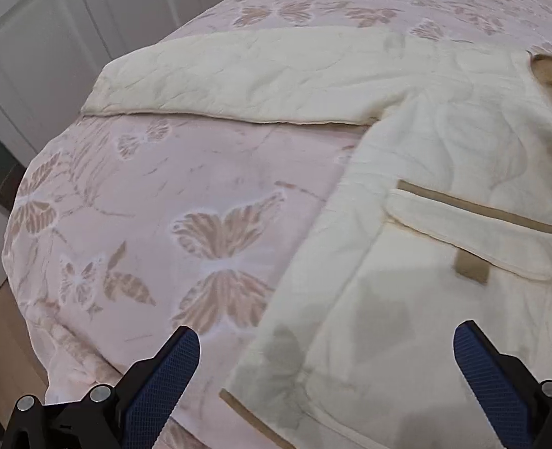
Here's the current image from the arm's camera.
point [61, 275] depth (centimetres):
26.3
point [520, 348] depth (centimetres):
15.4
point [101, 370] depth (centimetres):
20.8
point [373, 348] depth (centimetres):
17.4
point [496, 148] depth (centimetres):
24.6
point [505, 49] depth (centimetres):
31.8
